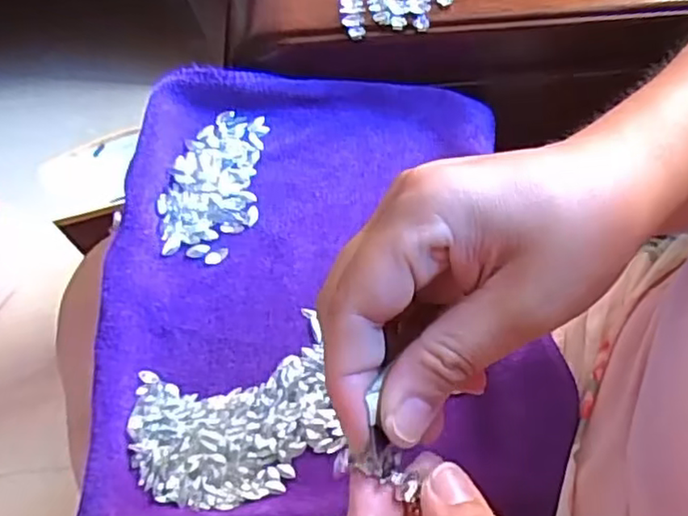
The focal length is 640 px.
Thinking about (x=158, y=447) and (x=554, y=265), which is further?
(x=158, y=447)

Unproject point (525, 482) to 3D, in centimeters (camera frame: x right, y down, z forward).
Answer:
(8.7, 10.6, 29.9)

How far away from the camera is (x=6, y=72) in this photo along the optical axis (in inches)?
50.24

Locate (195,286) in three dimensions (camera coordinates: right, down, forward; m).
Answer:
(-0.072, 0.013, 0.347)

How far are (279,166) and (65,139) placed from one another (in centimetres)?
103.1

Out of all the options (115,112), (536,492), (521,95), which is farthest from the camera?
(115,112)

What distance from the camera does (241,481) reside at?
1.010 feet

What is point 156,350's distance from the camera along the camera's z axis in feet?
1.089

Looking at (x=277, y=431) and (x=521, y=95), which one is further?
(x=521, y=95)

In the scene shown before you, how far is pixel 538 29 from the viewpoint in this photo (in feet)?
1.177

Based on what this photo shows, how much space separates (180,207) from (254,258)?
48 mm

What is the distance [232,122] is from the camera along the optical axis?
15.26 inches

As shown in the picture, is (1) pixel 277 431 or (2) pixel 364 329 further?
(1) pixel 277 431

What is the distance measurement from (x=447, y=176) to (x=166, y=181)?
21.7cm

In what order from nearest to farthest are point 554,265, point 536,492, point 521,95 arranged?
point 554,265
point 536,492
point 521,95

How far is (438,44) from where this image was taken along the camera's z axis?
37.0cm

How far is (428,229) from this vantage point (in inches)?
7.31

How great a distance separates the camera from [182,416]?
0.318m

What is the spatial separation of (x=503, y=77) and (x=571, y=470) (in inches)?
9.38

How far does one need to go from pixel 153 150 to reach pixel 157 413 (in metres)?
0.141

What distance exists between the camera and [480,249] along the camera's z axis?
0.619 ft

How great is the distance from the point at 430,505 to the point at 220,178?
23.2 centimetres

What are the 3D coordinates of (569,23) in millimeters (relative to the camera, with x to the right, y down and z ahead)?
(133, -138, 354)
